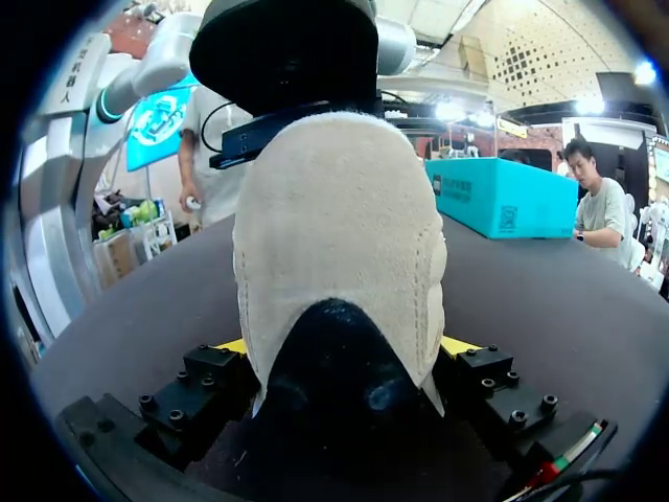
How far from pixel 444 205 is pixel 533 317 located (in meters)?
0.415

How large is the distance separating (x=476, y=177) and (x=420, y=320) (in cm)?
39.2

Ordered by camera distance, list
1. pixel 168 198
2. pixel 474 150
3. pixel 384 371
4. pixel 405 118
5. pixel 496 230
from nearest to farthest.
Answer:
1. pixel 384 371
2. pixel 405 118
3. pixel 496 230
4. pixel 168 198
5. pixel 474 150

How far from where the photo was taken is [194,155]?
72.1cm

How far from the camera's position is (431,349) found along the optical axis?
6.9cm

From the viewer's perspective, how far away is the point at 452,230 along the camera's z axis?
37.8 centimetres

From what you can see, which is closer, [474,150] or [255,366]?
[255,366]

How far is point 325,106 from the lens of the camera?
0.285 ft

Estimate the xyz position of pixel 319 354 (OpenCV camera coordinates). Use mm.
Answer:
(-8, 26, 56)

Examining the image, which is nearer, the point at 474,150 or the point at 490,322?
the point at 490,322

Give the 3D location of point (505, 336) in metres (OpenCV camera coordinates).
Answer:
(0.115, 0.058, 0.125)

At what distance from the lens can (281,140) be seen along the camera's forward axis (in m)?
0.055

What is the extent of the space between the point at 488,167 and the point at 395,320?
36.9cm

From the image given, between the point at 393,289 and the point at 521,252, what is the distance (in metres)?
0.327

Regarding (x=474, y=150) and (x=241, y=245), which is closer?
(x=241, y=245)

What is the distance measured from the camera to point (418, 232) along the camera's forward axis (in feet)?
0.200

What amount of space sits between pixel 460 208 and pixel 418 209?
1.413 ft

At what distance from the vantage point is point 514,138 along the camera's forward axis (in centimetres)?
393.6

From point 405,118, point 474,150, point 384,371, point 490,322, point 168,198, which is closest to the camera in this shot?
point 384,371

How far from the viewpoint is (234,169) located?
77.8cm

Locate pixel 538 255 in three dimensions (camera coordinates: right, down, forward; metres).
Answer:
(0.298, -0.003, 0.251)

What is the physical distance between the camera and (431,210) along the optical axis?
0.205ft

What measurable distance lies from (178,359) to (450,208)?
0.545 m
